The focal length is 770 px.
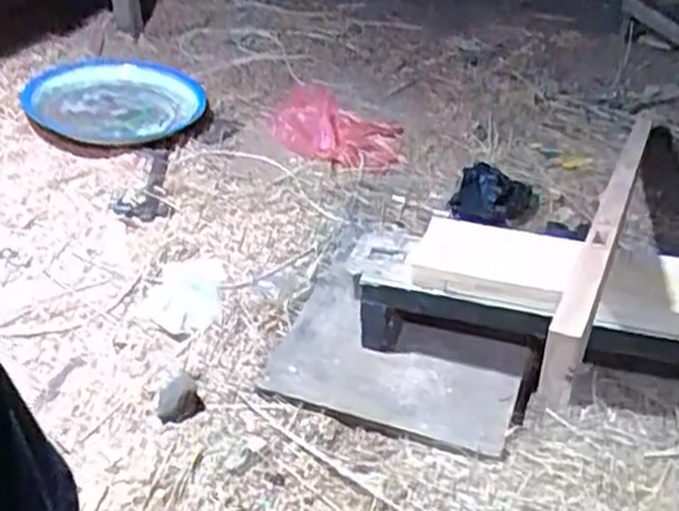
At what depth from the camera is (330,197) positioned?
1.46 m

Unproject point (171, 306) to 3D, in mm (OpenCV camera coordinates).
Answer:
(-263, 80, 1217)

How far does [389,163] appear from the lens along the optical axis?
5.229 ft

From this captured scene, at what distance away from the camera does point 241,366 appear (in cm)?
117.0

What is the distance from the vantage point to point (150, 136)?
1.61 m

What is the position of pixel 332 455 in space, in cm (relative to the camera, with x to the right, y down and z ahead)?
(-1.0, 26.9, 104.2)

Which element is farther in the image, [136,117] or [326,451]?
[136,117]

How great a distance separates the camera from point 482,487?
38.93 inches

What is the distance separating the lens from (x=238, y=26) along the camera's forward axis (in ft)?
6.62

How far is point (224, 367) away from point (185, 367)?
58mm

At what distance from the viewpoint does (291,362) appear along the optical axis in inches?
45.69

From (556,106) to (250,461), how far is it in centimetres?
134.6

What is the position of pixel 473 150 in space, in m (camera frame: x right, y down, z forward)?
(0.289, -0.228, 1.671)

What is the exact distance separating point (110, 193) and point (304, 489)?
2.394ft

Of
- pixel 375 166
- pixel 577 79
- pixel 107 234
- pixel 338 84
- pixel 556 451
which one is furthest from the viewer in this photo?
pixel 577 79

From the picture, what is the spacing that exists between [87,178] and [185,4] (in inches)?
34.97

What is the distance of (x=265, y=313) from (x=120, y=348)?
0.745 feet

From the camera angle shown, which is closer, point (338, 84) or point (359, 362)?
point (359, 362)

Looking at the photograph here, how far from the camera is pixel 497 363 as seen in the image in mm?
1155

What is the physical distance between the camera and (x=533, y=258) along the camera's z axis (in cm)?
104.8

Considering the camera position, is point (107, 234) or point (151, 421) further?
point (107, 234)

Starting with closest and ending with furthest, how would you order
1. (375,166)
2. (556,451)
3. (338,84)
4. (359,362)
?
(556,451), (359,362), (375,166), (338,84)

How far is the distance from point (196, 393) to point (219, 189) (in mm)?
509
